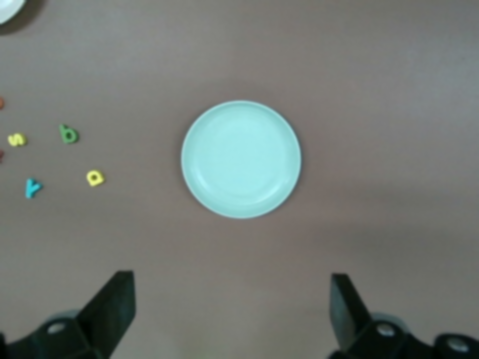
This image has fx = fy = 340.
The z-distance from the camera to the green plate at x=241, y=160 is 0.579 metres.
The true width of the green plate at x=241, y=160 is 0.201 metres.
